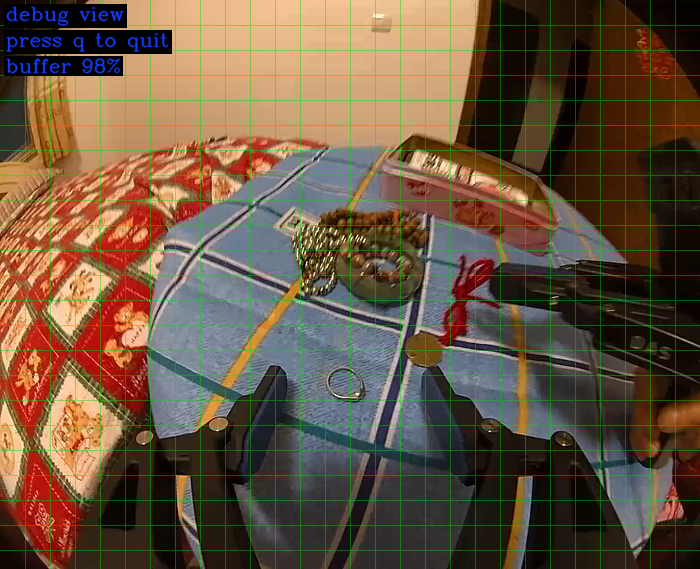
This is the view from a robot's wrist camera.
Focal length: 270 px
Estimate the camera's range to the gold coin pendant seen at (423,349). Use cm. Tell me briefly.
It's 15.1 cm away.
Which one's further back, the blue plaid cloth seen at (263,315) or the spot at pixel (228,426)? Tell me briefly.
That would be the blue plaid cloth seen at (263,315).
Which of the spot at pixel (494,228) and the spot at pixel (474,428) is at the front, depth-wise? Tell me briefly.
The closer one is the spot at pixel (474,428).
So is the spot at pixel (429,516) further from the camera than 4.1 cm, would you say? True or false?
true
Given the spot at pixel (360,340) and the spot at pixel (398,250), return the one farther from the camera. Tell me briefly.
The spot at pixel (398,250) is further.
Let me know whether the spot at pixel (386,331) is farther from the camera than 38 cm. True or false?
false
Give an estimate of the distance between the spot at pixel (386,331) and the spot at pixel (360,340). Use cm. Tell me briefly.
Looks like 1.8 cm.
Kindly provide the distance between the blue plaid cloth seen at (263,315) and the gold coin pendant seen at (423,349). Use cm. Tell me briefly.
Somewhere around 9.5 cm.
